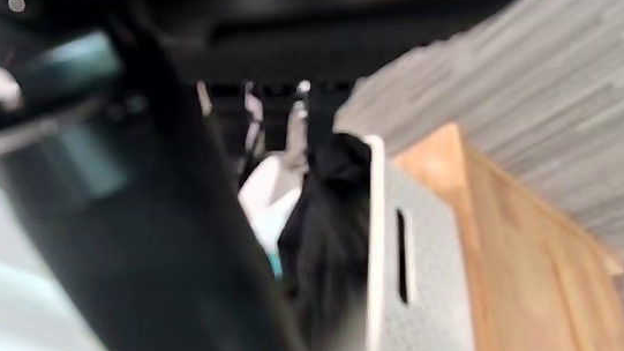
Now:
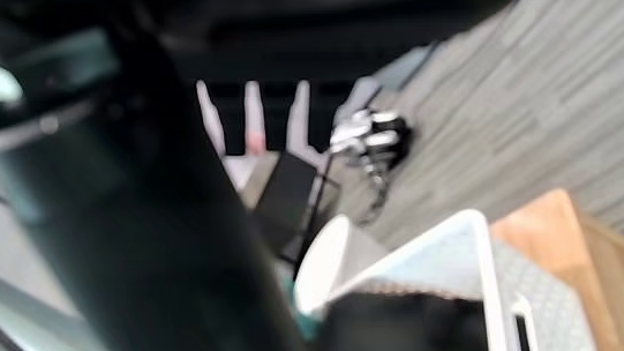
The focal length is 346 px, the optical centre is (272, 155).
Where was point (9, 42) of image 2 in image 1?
on the gripper
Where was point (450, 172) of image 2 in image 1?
[374, 117]
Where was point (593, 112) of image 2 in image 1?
[497, 63]
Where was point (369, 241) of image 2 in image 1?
[296, 179]
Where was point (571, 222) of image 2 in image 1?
[457, 151]
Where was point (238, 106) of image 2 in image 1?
on the gripper
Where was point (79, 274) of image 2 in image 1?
on the gripper
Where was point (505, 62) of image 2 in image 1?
hidden
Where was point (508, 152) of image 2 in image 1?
[424, 99]
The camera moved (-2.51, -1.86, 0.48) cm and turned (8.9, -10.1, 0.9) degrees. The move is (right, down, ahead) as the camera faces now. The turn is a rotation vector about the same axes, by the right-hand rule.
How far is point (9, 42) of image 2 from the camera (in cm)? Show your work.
In image 1: it moves with the camera, so can't triangulate
Estimated depth ~ 6.1 cm
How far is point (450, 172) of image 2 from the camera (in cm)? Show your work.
In image 1: (374, 117)
Lens distortion: small
Without the rotation = (374, 117) rotated by (-8.9, 10.1, -0.9) degrees = (444, 168)
Disparity in x = 444 - 450 = -6 px, too small to triangulate
Estimated depth ~ 161.4 cm
